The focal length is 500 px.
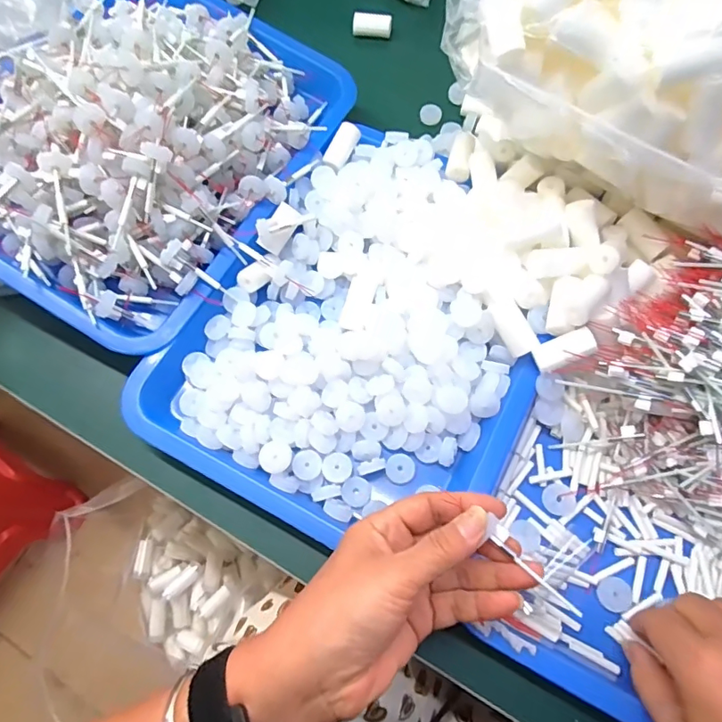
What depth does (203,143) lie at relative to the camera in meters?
0.372

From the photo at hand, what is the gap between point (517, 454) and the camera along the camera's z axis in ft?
1.170

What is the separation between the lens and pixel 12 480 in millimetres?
882

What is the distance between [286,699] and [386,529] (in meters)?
0.092

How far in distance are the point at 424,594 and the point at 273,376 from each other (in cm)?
17.5

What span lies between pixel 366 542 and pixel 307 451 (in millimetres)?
97

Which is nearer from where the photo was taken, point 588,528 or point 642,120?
point 642,120

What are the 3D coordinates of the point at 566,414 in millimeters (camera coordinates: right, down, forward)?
(147, 38, 357)

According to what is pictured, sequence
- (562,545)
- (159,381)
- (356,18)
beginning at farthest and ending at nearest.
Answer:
(356,18) > (159,381) > (562,545)

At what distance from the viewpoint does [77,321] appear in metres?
0.365

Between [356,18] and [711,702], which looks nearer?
[711,702]

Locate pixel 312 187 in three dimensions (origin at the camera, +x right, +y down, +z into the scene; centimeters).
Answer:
(-4.1, -14.7, 42.1)

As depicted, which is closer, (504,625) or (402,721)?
(504,625)

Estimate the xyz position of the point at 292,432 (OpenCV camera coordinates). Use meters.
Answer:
(-0.048, 0.051, 0.350)

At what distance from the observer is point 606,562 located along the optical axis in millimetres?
329

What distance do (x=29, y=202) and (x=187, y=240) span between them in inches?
4.21

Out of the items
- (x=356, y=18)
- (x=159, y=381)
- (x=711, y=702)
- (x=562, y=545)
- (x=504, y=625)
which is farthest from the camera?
(x=356, y=18)

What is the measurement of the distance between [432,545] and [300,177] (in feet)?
1.023

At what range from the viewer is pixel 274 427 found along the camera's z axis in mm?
353

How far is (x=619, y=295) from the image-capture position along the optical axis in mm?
348

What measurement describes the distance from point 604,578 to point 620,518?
4.1 cm

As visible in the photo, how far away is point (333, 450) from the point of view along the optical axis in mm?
353

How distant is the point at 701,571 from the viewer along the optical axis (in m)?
0.319
